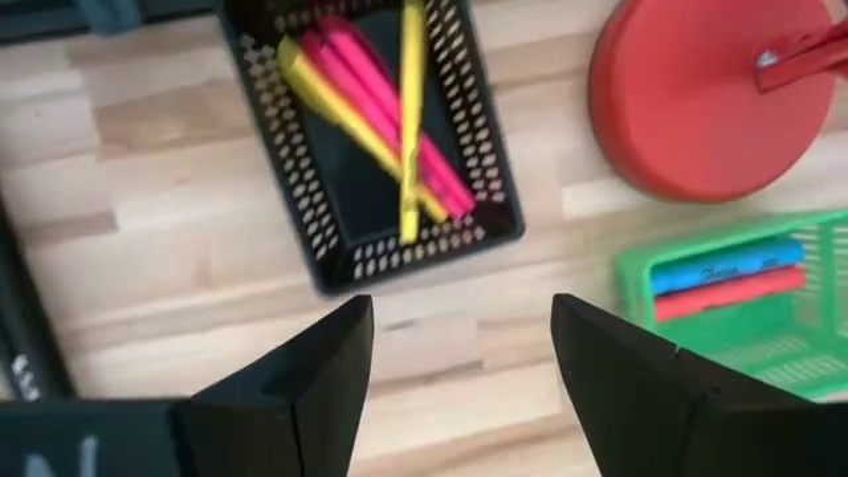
### Estimate how much forward motion is left before the fingertips draw level with the yellow marker seen at 308,81. No need to be exact.
154 mm.

### Straight-line distance, gripper fingertips to the black slatted bin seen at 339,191? No need to be exact.
171 mm.

### Before grasping, in my camera's picture, do I need to go up or down to point straight at the yellow marker seen at 308,81?
Up.

### If you want to line up with the blue marker seen at 722,265, is it a left or a right move?
Right.

### The yellow marker seen at 308,81 sideways from the fingers: how far? No need to be exact.
Left 76 mm.

